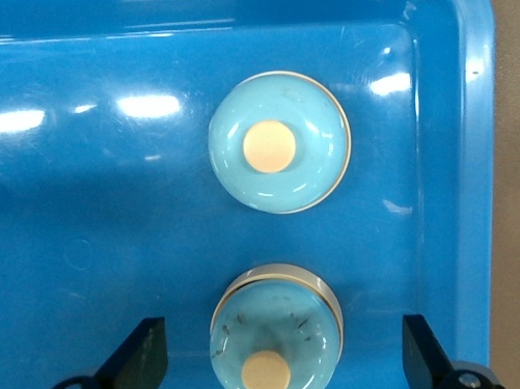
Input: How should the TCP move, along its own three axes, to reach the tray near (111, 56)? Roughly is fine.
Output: 8 cm to the left, 11 cm up and 4 cm forward
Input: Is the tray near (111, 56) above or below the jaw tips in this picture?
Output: above
